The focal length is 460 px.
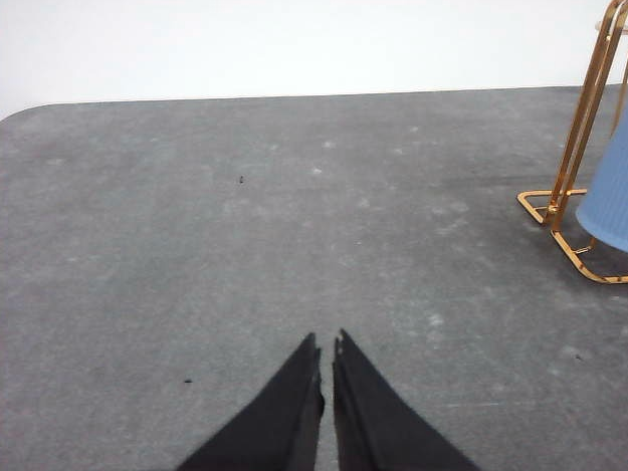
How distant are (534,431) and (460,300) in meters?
0.097

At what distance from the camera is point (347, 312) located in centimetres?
29.6

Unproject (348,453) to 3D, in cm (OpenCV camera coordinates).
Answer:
(0.7, 4.3, 8.9)

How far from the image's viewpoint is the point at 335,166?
0.489 m

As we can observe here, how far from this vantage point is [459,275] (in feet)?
1.062

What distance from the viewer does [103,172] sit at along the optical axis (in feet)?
1.622

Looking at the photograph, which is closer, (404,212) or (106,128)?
(404,212)

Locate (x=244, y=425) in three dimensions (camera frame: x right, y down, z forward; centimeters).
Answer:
(-1.2, 3.3, 8.0)

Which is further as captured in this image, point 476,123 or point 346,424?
point 476,123

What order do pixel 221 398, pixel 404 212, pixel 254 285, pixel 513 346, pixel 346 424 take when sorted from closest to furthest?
1. pixel 346 424
2. pixel 221 398
3. pixel 513 346
4. pixel 254 285
5. pixel 404 212

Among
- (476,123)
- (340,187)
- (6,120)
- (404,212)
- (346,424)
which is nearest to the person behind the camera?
(346,424)

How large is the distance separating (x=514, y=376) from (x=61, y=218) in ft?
1.259

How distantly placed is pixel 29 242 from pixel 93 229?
0.049 metres

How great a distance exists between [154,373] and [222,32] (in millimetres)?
546

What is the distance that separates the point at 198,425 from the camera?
0.761ft

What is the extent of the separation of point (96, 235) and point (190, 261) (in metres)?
0.096

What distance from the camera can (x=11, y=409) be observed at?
24.5 cm

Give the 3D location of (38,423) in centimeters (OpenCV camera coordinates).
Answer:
(-14.0, 9.6, 23.7)

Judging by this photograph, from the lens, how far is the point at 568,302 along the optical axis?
0.296m

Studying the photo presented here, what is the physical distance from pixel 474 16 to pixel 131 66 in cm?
50.4

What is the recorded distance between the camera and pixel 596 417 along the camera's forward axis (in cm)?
22.5

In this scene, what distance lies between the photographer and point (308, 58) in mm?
681

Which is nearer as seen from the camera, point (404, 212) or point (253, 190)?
point (404, 212)
